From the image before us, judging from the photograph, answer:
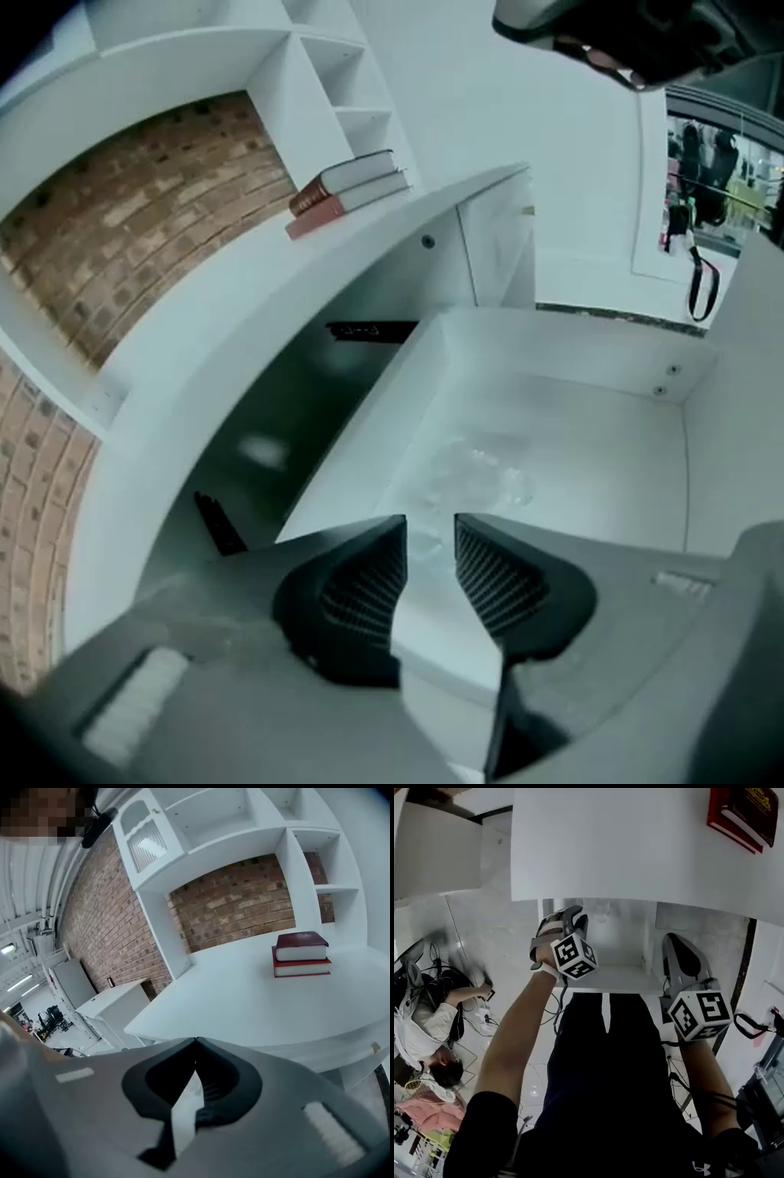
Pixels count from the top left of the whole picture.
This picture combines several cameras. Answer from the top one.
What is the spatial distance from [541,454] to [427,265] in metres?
0.228

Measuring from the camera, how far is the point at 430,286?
0.835 feet

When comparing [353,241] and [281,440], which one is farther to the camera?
[281,440]

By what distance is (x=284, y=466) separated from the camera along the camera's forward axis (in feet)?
1.615

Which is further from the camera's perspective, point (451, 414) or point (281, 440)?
point (281, 440)

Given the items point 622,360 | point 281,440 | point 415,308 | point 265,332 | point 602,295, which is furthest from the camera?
point 602,295

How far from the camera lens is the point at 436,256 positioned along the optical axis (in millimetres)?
221

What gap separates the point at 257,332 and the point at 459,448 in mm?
202

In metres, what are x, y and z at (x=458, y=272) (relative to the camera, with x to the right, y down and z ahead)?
(0.068, -0.129, 0.223)

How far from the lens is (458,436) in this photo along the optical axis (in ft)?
0.745

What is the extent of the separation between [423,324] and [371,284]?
11.5 centimetres

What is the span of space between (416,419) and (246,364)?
0.201 m

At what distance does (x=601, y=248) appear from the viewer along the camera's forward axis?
0.612 metres

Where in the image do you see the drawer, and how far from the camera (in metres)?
(601, 377), 0.182 metres

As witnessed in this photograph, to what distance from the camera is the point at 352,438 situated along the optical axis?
0.176 metres

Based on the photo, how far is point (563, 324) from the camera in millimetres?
176

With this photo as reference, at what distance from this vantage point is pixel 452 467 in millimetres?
210

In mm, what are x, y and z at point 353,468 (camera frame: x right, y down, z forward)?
(-31, 62, 182)
